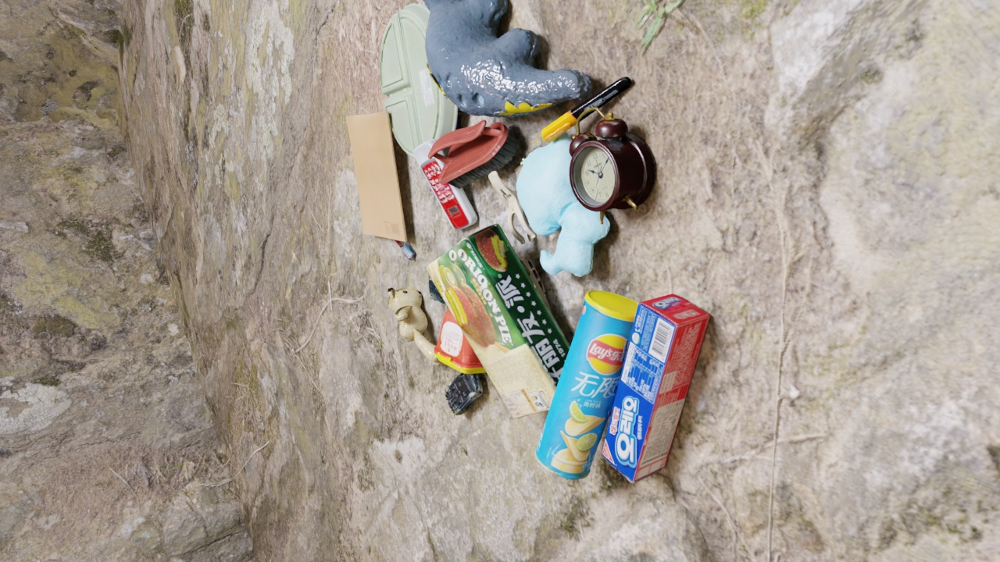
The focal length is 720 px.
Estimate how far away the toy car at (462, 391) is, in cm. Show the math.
Edge pixels: (462, 373), (462, 413)
Real size parallel to the image plane ≈ 6.4 cm
Apparent size = 413 - 373 = 40 px
Distance from the camera = focal length · real size / apparent size = 720 · 6.4 / 40 = 115.2 cm
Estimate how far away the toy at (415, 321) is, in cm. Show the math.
Edge pixels: (413, 288), (431, 362)
Real size parallel to the image plane ≈ 12.6 cm
Apparent size = √((431 - 413)² + (362 - 288)²) = 76 px
Distance from the camera = focal length · real size / apparent size = 720 · 12.6 / 76 = 119.4 cm
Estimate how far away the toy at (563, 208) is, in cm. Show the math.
Edge pixels: (532, 150), (588, 273)
Real size parallel to the image plane ≈ 16.0 cm
Apparent size = √((588 - 532)² + (273 - 150)²) = 135 px
Distance from the camera = focal length · real size / apparent size = 720 · 16.0 / 135 = 85.3 cm
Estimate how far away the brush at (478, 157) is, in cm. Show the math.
Edge pixels: (438, 181), (518, 143)
Real size parallel to the image plane ≈ 11.7 cm
Apparent size = √((518 - 438)² + (181 - 143)²) = 89 px
Distance from the camera = focal length · real size / apparent size = 720 · 11.7 / 89 = 94.7 cm
